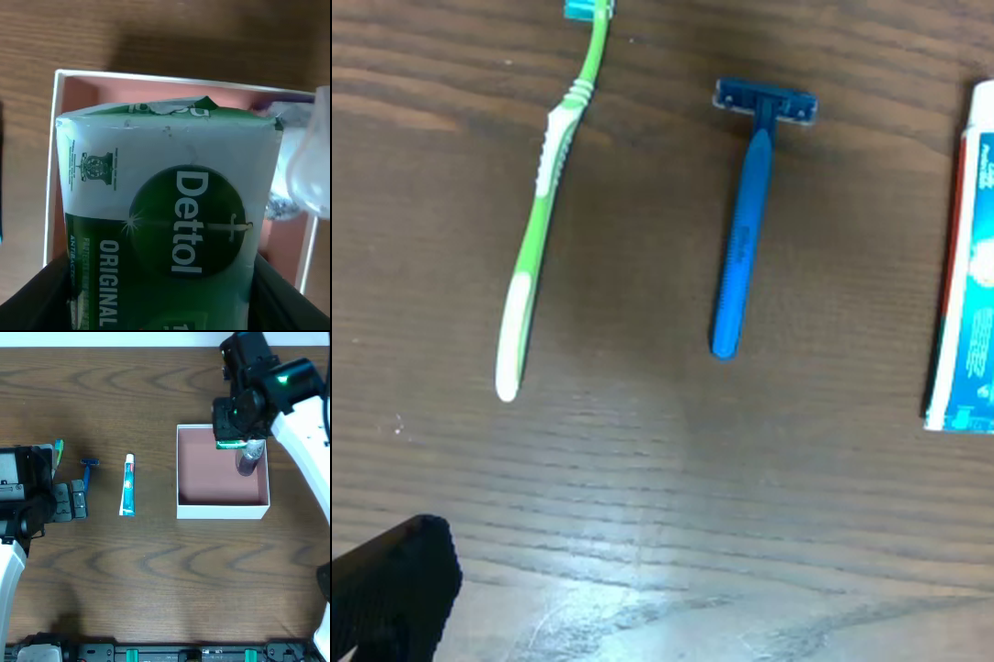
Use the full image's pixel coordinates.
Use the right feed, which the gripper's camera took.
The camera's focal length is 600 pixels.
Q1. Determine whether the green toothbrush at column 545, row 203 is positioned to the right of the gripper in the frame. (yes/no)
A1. no

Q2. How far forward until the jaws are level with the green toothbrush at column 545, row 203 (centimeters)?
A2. 16.1

